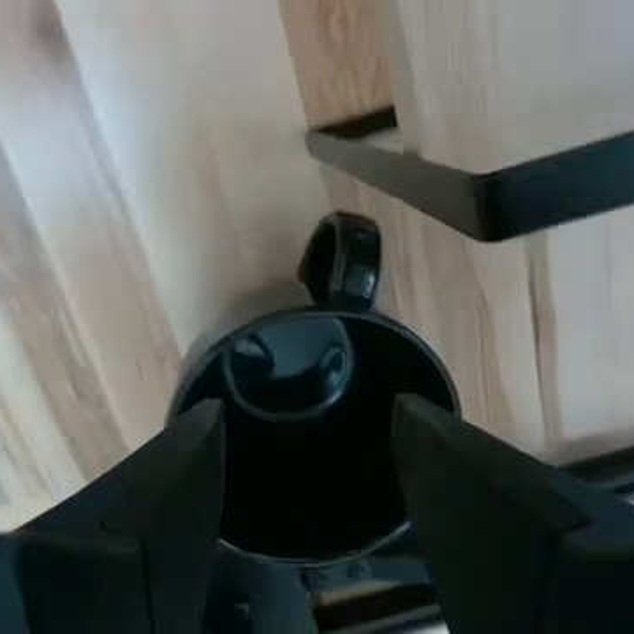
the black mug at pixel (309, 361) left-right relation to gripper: Right
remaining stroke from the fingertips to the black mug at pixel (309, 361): 6.3 inches
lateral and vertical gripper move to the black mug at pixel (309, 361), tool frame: 0.6 inches to the right, 2.3 inches down
